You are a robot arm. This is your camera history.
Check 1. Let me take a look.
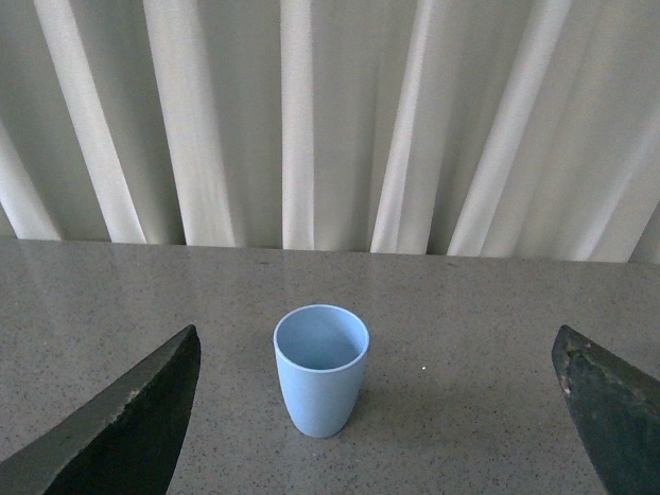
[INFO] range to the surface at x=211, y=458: 14 inches.
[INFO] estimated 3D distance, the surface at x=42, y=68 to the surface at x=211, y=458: 21 inches.
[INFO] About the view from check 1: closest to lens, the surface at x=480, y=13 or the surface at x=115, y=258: The surface at x=480, y=13.
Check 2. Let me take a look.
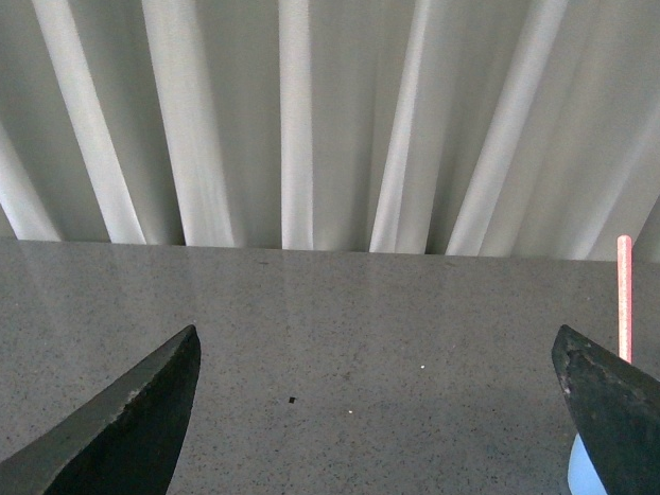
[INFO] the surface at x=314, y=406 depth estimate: 16 inches.
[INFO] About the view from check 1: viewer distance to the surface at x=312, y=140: 21 inches.
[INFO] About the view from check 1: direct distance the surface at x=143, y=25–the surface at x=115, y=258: 12 inches.
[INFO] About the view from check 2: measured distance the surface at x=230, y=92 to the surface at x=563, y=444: 21 inches.
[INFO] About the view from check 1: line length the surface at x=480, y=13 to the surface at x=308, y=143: 10 inches.
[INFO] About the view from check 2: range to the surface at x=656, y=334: 20 inches.
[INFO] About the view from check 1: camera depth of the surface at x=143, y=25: 20 inches.
